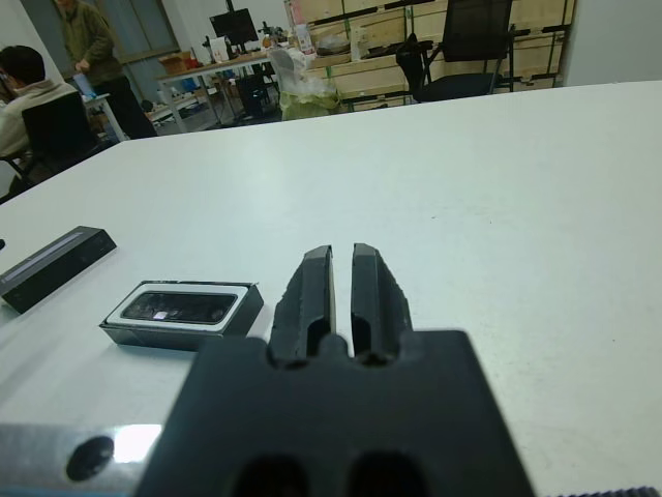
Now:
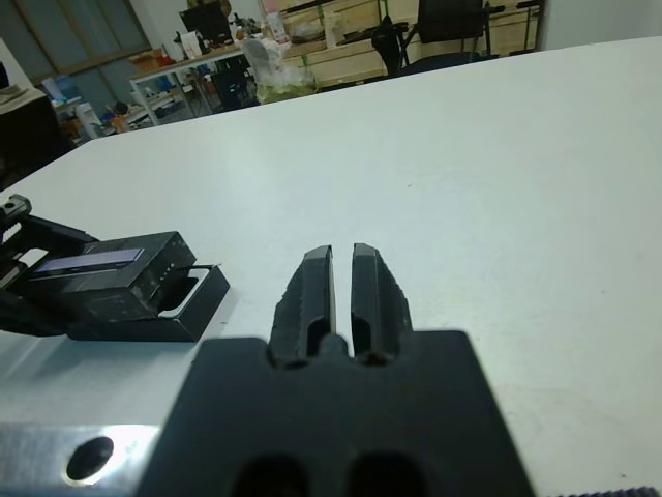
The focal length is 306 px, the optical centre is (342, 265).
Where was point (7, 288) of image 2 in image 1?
moved
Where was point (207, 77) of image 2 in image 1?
[231, 80]
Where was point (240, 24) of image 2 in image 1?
[268, 32]
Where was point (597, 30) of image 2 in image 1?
[621, 58]
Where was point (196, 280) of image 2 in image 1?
[234, 296]
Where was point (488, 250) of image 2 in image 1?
[508, 289]
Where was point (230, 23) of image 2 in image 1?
[258, 31]
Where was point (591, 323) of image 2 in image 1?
[601, 369]
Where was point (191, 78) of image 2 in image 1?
[216, 81]
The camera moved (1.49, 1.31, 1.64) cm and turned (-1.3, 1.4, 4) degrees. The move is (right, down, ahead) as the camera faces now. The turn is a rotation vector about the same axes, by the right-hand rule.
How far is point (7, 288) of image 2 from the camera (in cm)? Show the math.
Match in image 1: it moved, so can't triangulate
Estimated depth ≈ 18.5 cm
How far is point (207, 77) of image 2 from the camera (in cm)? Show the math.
Match in image 1: (231, 80)
Lens distortion: small
Without the rotation = (231, 80) rotated by (1.3, -1.4, -4) degrees = (208, 77)
Shift in x = 208 - 207 = 1 px, too small to triangulate
Estimated depth ≈ 364.4 cm
